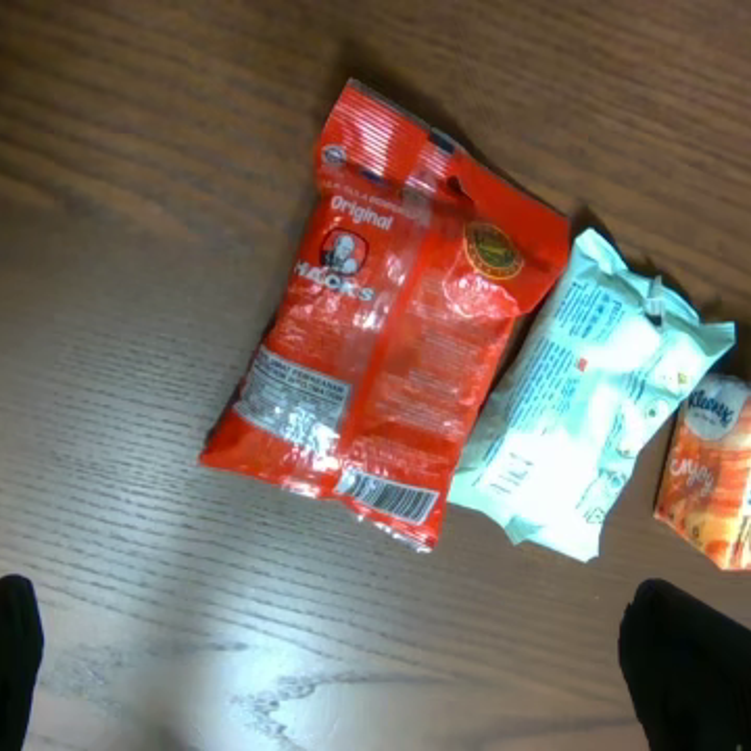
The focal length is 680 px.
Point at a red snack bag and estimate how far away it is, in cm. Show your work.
Pixel: (434, 249)
Endpoints: (326, 498), (462, 148)
Span in the image = √((462 - 326)² + (498 - 148)²) = 375 px
Actual span ≈ 15.1 cm
Depth = focal length · actual span / span in the image = 680 · 15.1 / 375 = 27.4 cm
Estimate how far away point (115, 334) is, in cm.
29.0
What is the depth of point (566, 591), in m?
0.335
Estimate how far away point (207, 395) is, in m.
0.299
